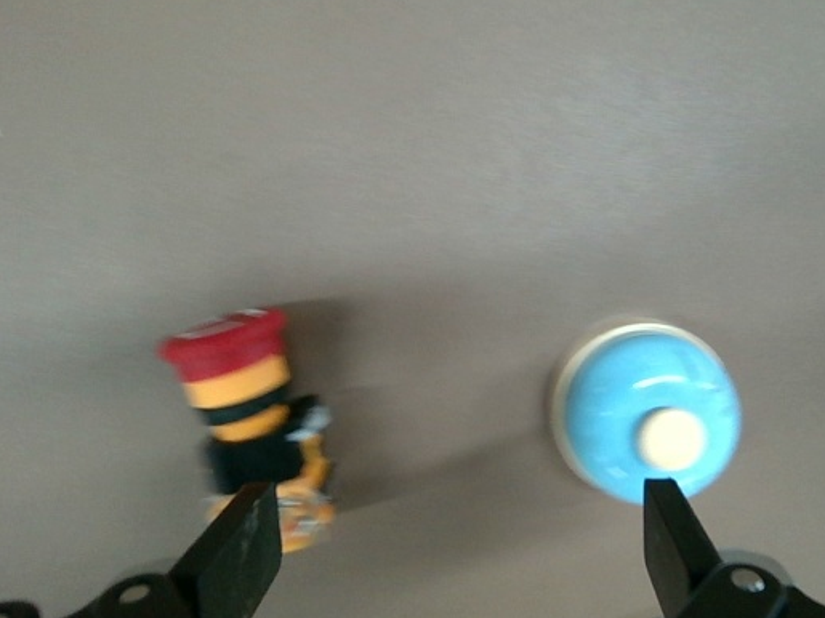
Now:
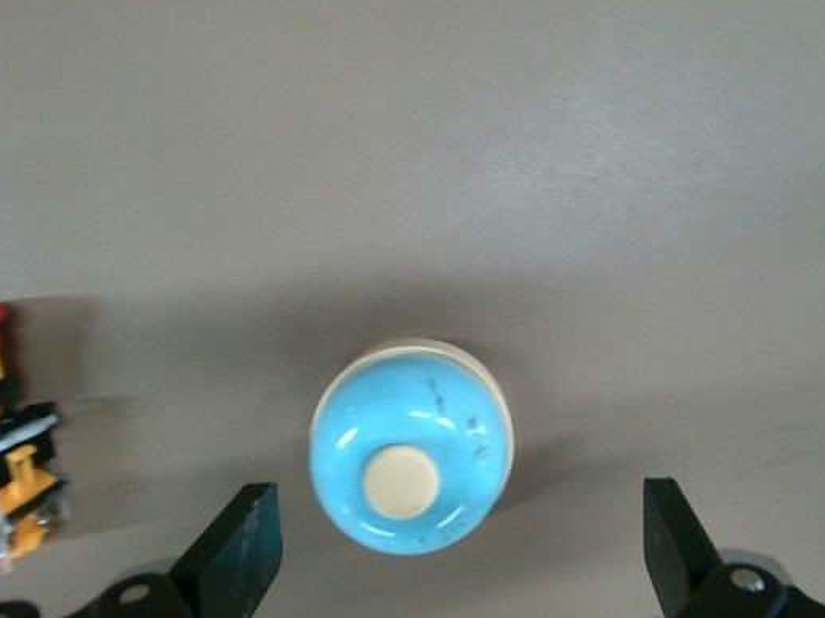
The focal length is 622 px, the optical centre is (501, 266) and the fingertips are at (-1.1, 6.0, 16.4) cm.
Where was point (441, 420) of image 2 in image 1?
[696, 384]
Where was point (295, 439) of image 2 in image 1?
[530, 415]
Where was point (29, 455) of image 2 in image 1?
[319, 441]
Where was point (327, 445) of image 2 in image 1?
[596, 415]
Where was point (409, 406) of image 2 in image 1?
[667, 375]
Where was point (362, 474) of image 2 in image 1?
[636, 435]
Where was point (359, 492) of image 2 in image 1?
[634, 450]
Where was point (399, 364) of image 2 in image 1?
[643, 340]
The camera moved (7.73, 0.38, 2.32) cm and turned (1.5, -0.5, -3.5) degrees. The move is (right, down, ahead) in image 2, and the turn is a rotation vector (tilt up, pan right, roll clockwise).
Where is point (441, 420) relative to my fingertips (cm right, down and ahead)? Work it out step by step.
In image 1: (696, 384)
Lens distortion: small
With the camera's turn undone = (696, 384) rotated by (-1.5, 0.5, 3.5) degrees = (695, 413)
Disparity in x = 695 − 441 = 254 px
Pixels from centre = 695 − 501 = 194 px
Depth = (focal length × move right − pixels from centre × move ahead) ÷ disparity = (622 × 7.73 − 194 × 2.32) ÷ 254 = (4808.06 − 450.08) ÷ 254 = 4357.98 ÷ 254 = 17.2 cm
Right of the camera = (x − centre x) × depth ÷ focal length = (441 − 501) × 17.2 ÷ 622 = -1.7 cm
Down from the camera = (y − centre y) × depth ÷ focal length = (420 − 266) × 17.2 ÷ 622 = 4.3 cm
From the fingertips = (right, down, depth) − fingertips = (-1.7, 4.3, 17.2) − (-1.1, 6.0, 16.4) = (-0.6, -1.7, 0.8) cm
Would the fingertips close on that exact spot? maybe
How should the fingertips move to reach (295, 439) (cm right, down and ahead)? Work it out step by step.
In image 1: (530, 415)
Lens distortion: small
With the camera's turn undone = (530, 415) rotated by (-1.5, 0.5, 3.5) degrees = (526, 434)
Disparity in x = 526 − 295 = 231 px
Pixels from centre = 526 − 501 = 25 px
Depth = (focal length × move right − pixels from centre × move ahead) ÷ disparity = (622 × 7.73 − 25 × 2.32) ÷ 231 = (4808.06 − 58) ÷ 231 = 4750.06 ÷ 231 = 20.6 cm
Right of the camera = (x − centre x) × depth ÷ focal length = (295 − 501) × 20.6 ÷ 622 = -6.8 cm
Down from the camera = (y − centre y) × depth ÷ focal length = (439 − 266) × 20.6 ÷ 622 = 5.7 cm
From the fingertips = (right, down, depth) − fingertips = (-6.8, 5.7, 20.6) − (-1.1, 6.0, 16.4) = (-5.7, -0.3, 4.2) cm
Would the fingertips close on that exact spot? no
